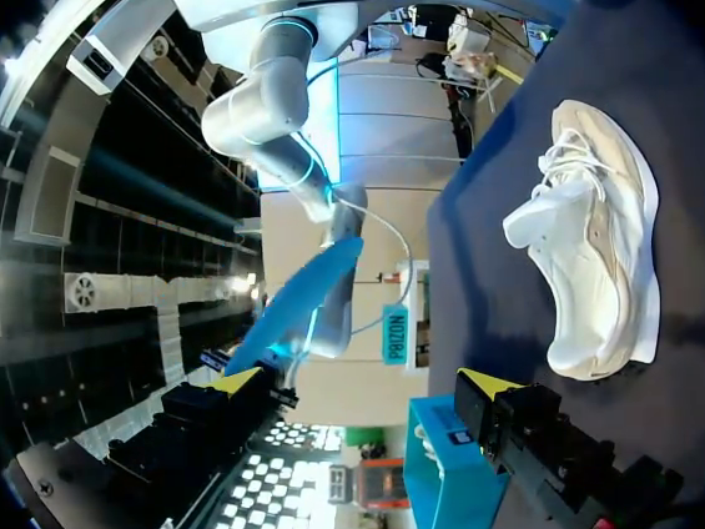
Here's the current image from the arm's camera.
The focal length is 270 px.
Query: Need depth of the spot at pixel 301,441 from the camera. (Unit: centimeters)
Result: roughly 603 centimetres
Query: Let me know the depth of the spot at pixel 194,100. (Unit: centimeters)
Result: roughly 435 centimetres
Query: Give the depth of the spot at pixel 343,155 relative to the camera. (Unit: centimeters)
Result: roughly 217 centimetres
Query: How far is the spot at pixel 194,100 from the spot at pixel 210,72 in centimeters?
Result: roughly 92 centimetres
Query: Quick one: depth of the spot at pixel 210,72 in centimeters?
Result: roughly 443 centimetres
